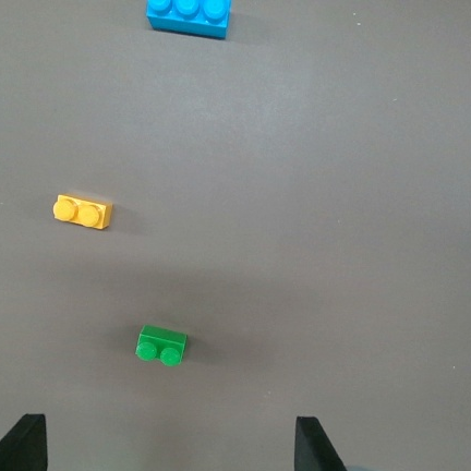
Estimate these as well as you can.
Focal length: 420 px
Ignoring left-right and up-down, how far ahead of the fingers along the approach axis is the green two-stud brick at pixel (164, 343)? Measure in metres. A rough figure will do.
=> 0.40 metres
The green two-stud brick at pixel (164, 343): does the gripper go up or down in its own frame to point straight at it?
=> down
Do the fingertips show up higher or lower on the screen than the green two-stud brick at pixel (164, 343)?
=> lower
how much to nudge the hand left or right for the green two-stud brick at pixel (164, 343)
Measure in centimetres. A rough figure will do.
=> left by 4 centimetres
